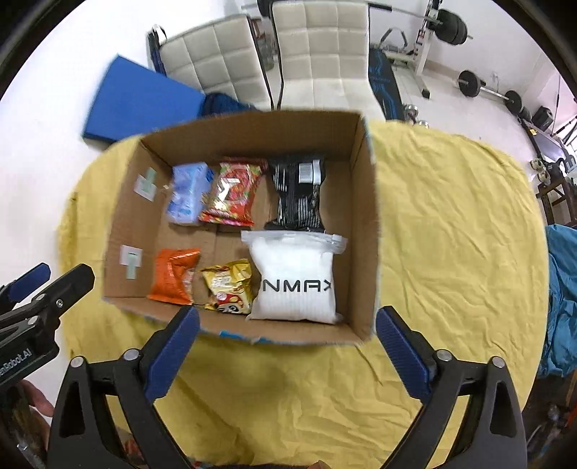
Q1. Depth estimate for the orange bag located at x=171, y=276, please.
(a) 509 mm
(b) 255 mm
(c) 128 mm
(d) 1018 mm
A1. b

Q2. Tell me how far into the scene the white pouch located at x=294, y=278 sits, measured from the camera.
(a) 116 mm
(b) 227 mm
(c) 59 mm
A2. b

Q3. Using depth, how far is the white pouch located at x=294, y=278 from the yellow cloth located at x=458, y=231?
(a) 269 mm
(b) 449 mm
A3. a

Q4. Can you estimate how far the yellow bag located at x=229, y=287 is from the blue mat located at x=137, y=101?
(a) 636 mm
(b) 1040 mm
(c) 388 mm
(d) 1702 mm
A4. a

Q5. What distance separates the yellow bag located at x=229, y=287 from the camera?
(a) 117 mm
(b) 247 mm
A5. b

